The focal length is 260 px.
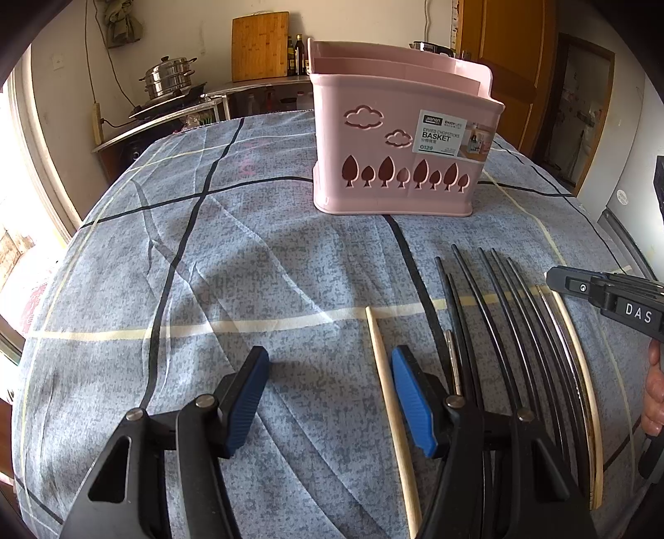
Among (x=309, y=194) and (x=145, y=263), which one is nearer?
(x=145, y=263)

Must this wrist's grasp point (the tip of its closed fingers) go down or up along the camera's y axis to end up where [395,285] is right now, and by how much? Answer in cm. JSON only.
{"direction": "up", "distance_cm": 3.5}

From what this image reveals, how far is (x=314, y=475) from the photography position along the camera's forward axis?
87 millimetres

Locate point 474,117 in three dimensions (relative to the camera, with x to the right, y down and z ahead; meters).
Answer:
(0.106, -0.122, 0.132)

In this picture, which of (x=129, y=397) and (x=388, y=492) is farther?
(x=129, y=397)

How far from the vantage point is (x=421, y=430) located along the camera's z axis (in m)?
0.069

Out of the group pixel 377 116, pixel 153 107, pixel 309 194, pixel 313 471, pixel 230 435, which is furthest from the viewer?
pixel 153 107

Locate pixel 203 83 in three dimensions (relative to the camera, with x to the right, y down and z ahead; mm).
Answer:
(-653, -1060, 902)

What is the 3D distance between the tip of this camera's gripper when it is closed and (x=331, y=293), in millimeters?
34

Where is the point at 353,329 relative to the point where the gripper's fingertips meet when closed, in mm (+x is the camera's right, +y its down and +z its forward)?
(13, -12, 1)

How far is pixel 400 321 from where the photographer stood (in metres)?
0.136

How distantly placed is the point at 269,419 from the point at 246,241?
4.72 inches

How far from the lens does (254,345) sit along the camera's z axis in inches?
4.58

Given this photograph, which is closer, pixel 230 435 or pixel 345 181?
pixel 230 435

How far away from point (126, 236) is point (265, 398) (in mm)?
209

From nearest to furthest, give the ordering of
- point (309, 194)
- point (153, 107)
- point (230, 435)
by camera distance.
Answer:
1. point (230, 435)
2. point (309, 194)
3. point (153, 107)

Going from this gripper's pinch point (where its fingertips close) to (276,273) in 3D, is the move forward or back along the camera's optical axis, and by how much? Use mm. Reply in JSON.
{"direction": "forward", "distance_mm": 25}

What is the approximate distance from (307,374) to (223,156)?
0.295 meters

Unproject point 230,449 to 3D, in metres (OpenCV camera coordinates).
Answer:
(-0.029, 0.049, 0.061)

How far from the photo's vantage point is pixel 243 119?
1.306 ft

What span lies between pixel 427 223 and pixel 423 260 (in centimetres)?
4.3

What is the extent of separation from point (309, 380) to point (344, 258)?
80 mm

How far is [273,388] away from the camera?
0.112m

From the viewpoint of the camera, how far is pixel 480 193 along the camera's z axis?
229 millimetres

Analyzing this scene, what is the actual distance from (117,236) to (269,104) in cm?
132.7

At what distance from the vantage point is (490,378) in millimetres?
112

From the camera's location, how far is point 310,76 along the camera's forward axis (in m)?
0.123
